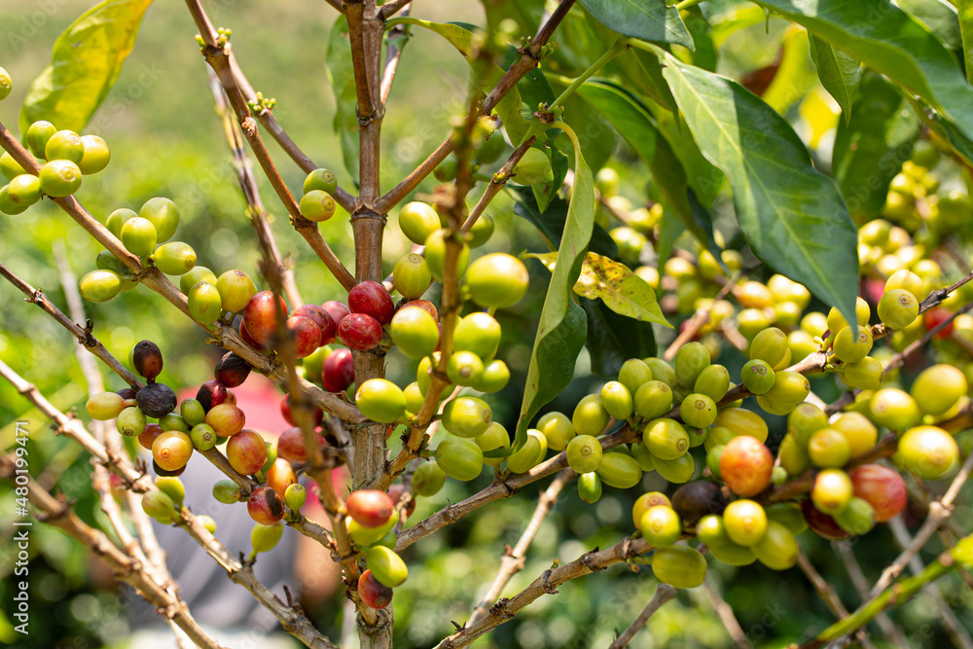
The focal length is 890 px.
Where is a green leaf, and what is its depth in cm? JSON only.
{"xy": [560, 304], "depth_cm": 22.1}
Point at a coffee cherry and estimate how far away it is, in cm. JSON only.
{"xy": [497, 280], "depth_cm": 20.1}
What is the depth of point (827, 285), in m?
0.22
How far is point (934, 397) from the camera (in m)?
0.20
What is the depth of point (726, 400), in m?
0.25
